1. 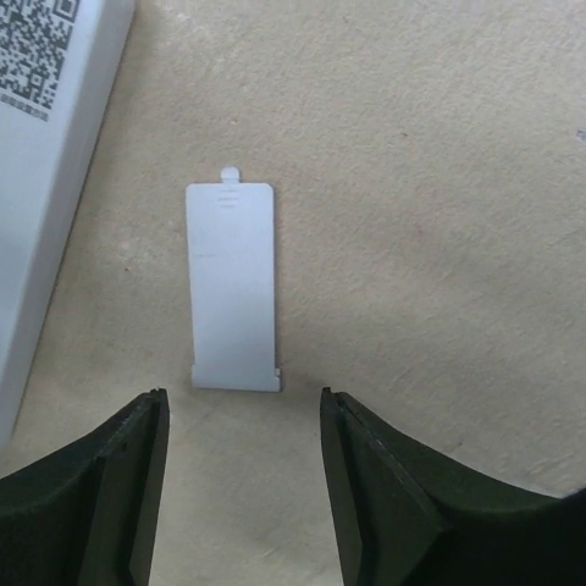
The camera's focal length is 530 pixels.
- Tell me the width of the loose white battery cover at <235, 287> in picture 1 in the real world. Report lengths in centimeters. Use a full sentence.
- The span of the loose white battery cover at <235, 287> in picture 1 from edge to edge is 2.5 centimeters.
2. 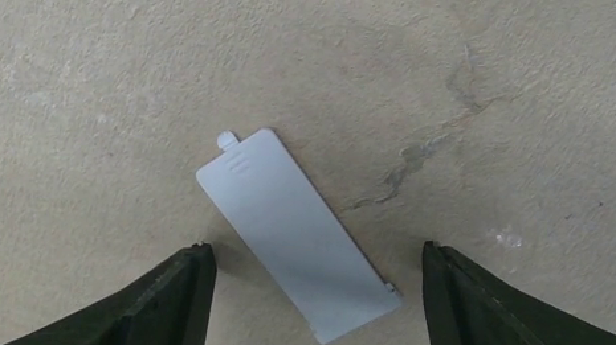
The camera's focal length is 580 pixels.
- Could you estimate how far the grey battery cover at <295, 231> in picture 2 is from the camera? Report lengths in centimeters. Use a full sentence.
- The z-distance from the camera to the grey battery cover at <295, 231> in picture 2 is 15.2 centimeters.
